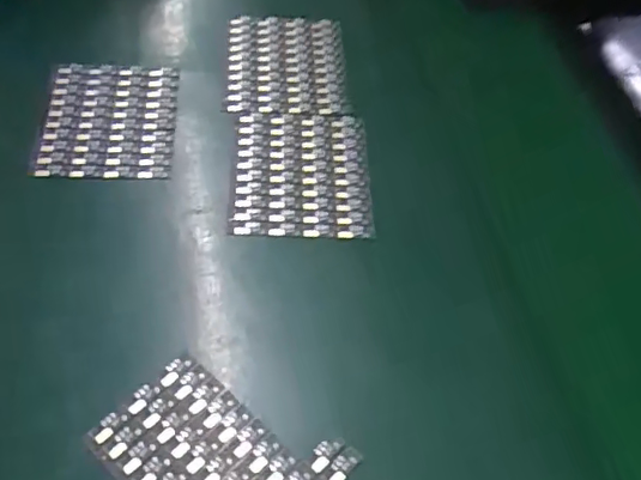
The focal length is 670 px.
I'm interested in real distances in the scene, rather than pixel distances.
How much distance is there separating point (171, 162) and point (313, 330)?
137mm

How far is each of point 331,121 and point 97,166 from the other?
15.5cm

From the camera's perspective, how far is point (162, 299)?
35.4 cm

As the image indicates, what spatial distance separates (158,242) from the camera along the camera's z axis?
378 millimetres

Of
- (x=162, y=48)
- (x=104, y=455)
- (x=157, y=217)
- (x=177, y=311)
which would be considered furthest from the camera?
(x=162, y=48)

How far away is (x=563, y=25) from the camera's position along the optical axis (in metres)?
0.618

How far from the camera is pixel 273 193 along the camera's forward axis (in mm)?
405

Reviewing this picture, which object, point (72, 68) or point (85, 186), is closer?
point (85, 186)

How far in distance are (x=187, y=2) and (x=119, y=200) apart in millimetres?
210

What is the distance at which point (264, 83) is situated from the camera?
1.550ft

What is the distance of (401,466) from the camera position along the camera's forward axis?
0.435 meters

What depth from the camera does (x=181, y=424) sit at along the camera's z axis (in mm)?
313

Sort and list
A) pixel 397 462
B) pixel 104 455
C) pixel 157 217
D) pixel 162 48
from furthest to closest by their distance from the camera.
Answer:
1. pixel 162 48
2. pixel 397 462
3. pixel 157 217
4. pixel 104 455

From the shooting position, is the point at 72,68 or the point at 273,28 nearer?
the point at 72,68

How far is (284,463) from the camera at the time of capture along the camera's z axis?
0.305m

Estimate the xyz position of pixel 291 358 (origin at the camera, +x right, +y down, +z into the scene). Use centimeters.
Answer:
(-1.8, 7.1, 39.5)

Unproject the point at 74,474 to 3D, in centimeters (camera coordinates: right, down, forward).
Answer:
(-11.0, 10.5, 29.2)

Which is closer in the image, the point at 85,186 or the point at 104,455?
the point at 104,455

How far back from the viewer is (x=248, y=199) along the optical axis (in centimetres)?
39.9

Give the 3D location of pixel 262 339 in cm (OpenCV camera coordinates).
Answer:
(-3.4, 5.8, 38.4)

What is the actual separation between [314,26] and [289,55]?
0.113 ft

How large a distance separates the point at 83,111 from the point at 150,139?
5.2 cm

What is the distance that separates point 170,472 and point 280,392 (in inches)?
4.29
